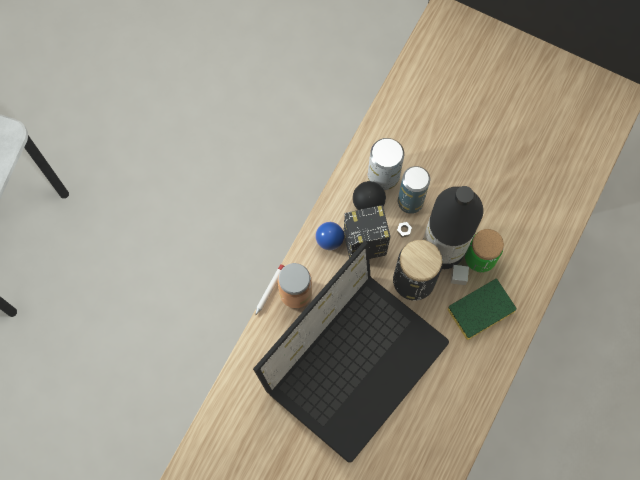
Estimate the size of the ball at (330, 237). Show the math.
Physical size ≈ 5.3 cm
Endpoints: (330, 222), (330, 249)
Size in the image = 249 - 222 = 27 px
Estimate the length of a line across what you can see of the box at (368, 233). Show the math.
Physical size ≈ 8.4 cm
Endpoints: (345, 238), (388, 229)
Size in the image = √((388 - 345)² + (238 - 229)²) = 44 px
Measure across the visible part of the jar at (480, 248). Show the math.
Physical size ≈ 6.0 cm
Endpoints: (470, 243), (499, 257)
Size in the image = √((499 - 470)² + (257 - 243)²) = 32 px
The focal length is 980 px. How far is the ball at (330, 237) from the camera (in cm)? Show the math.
Depth = focal length × physical size / size in the image = 980 × 5.3 / 27 = 192.4 cm
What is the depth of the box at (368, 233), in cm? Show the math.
Depth = focal length × physical size / size in the image = 980 × 8.4 / 44 = 187.1 cm
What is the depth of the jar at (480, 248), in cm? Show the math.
Depth = focal length × physical size / size in the image = 980 × 6.0 / 32 = 183.8 cm
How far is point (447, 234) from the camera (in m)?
1.74
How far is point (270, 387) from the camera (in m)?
1.83
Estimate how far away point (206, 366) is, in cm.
275.3
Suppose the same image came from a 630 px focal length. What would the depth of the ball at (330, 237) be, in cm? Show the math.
Depth = focal length × physical size / size in the image = 630 × 5.3 / 27 = 123.7 cm
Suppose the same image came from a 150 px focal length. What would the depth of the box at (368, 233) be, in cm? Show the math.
Depth = focal length × physical size / size in the image = 150 × 8.4 / 44 = 28.6 cm
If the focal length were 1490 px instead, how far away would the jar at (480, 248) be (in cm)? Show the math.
Depth = focal length × physical size / size in the image = 1490 × 6.0 / 32 = 279.4 cm
